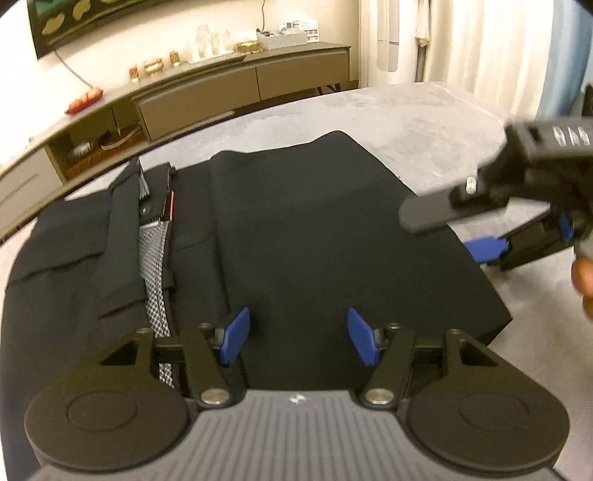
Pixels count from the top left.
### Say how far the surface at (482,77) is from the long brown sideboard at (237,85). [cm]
148.6 cm

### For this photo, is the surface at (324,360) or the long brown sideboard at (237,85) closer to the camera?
the surface at (324,360)

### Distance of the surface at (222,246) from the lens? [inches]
7.9 in

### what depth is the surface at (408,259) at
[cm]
17.4 cm

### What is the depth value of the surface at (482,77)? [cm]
117.0 cm

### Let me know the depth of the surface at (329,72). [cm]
133.1 cm

